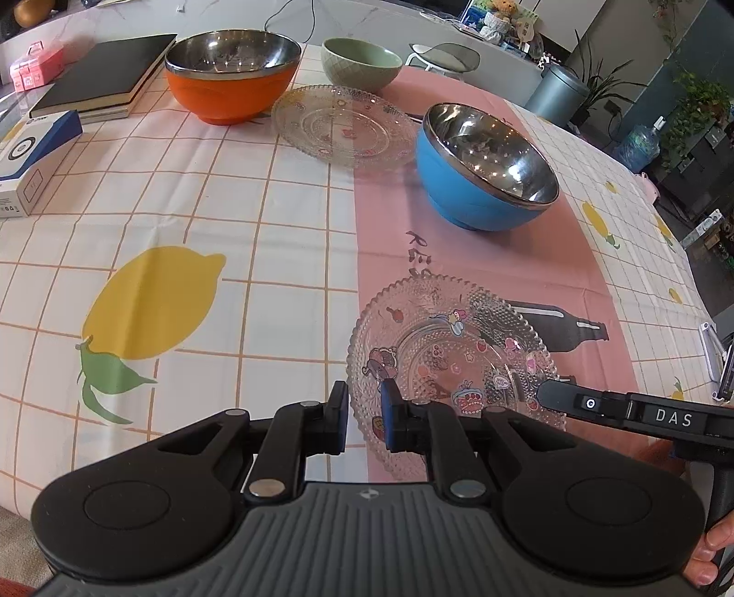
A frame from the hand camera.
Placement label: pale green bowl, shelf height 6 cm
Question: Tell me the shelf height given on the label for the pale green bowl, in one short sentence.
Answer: The shelf height on the label is 6 cm.

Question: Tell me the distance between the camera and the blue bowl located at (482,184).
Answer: about 218 millimeters

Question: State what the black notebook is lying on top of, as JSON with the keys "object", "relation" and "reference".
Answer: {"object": "black notebook", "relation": "on", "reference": "another book"}

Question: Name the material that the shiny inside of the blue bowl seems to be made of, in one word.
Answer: Metal

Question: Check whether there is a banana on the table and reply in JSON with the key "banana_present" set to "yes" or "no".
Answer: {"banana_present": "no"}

